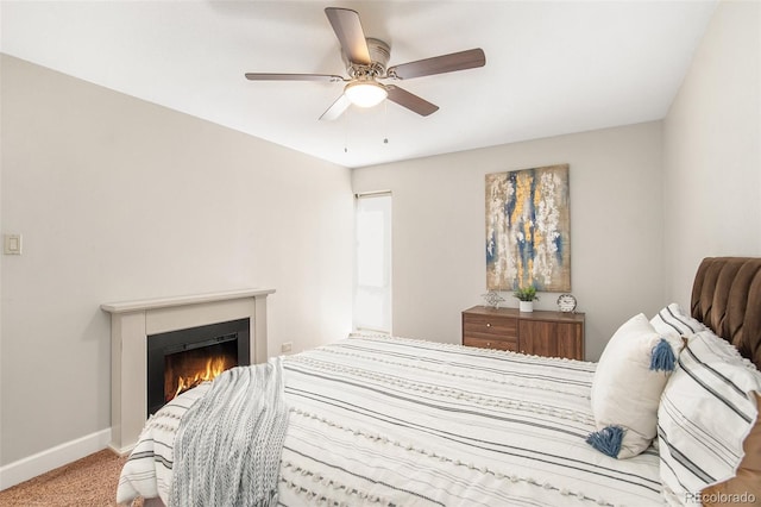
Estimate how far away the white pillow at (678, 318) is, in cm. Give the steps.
Edges: (651, 320), (707, 329)
Actual size ~ 23.3 cm
Apparent size = sqrt((707 - 651)**2 + (329 - 320)**2) = 57 px
Focal length ~ 360 px
Depth = focal length * actual size / apparent size = 360 * 23.3 / 57 = 147.2 cm
